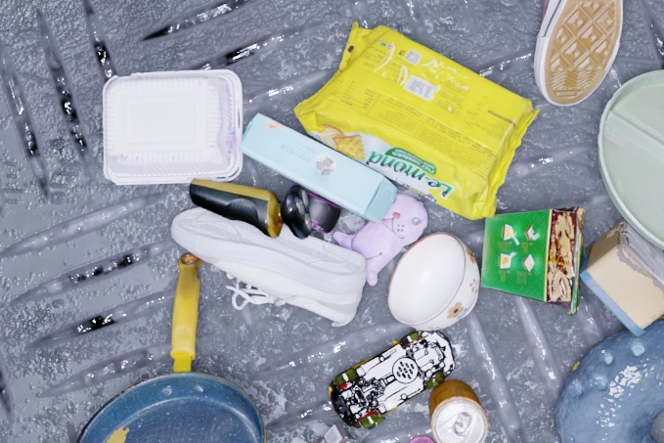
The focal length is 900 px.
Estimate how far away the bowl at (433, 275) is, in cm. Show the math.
Edge pixels: (434, 232), (434, 330)
Physical span ≈ 11.0 cm
Span in the image = 330 − 232 = 98 px
Distance from the camera = focal length × physical span / span in the image = 900 × 11.0 / 98 = 101.0 cm
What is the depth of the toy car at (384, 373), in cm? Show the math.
Edge pixels: (337, 413), (448, 338)
Physical span ≈ 15.3 cm
Span in the image = √((448 − 337)² + (413 − 338)²) = 134 px
Distance from the camera = focal length × physical span / span in the image = 900 × 15.3 / 134 = 102.8 cm
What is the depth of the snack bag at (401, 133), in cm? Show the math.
Edge pixels: (294, 106), (496, 210)
Physical span ≈ 25.4 cm
Span in the image = √((496 − 294)² + (210 − 106)²) = 227 px
Distance from the camera = focal length × physical span / span in the image = 900 × 25.4 / 227 = 100.7 cm
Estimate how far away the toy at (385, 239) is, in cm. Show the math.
Edge pixels: (357, 253), (421, 202)
Physical span ≈ 9.5 cm
Span in the image = √((421 − 357)² + (253 − 202)²) = 82 px
Distance from the camera = focal length × physical span / span in the image = 900 × 9.5 / 82 = 104.3 cm
